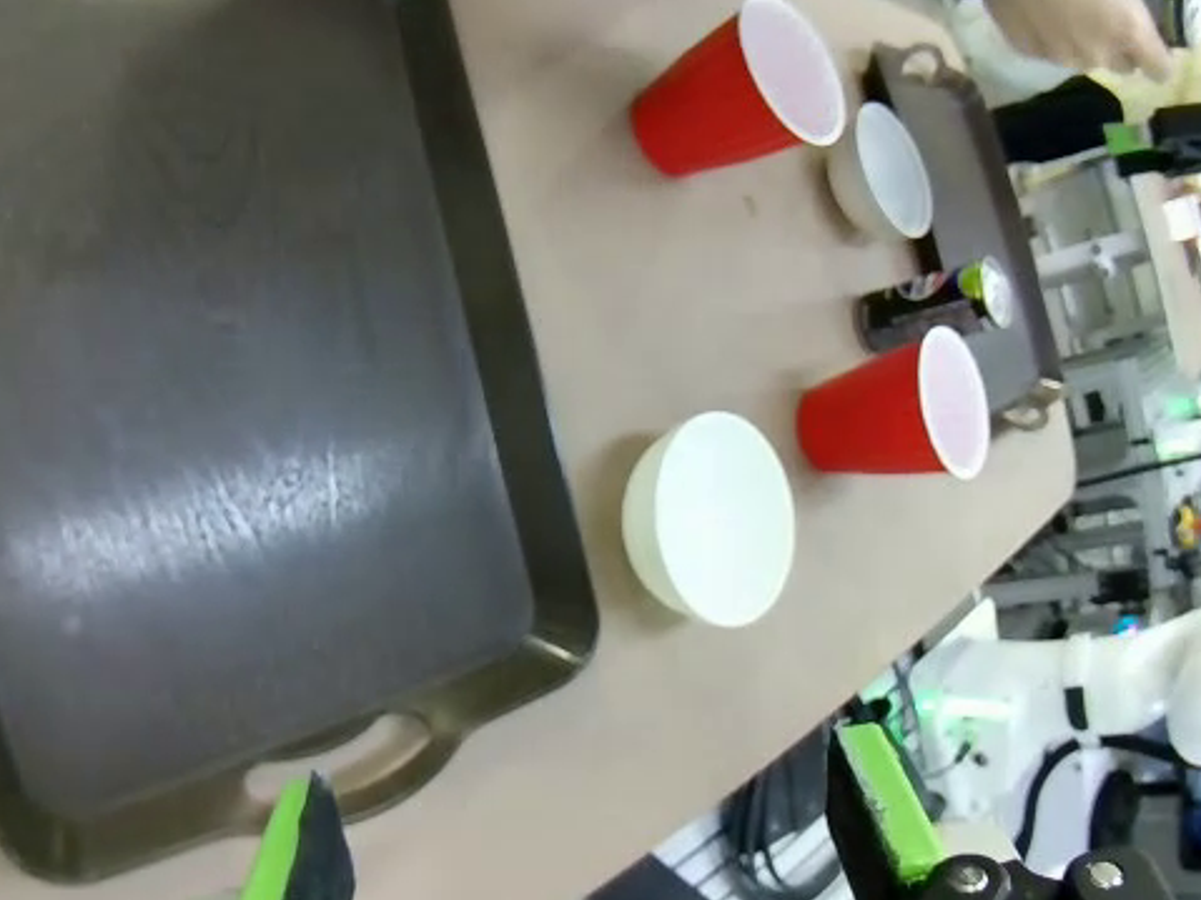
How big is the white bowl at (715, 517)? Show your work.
True span ≈ 10.9 cm
Opposite edges: (707, 412), (707, 622)
Span in pixels = 622 − 412 = 210 px
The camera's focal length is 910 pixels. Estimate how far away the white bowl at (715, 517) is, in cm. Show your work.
Distance = focal length × true span ÷ span in pixels = 910 × 10.9 ÷ 210 = 47.2 cm
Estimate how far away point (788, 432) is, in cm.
59.7
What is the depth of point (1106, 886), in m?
0.08
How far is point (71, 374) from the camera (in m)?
0.31
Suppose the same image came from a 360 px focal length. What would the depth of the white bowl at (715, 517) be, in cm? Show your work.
Distance = focal length × true span ÷ span in pixels = 360 × 10.9 ÷ 210 = 18.7 cm
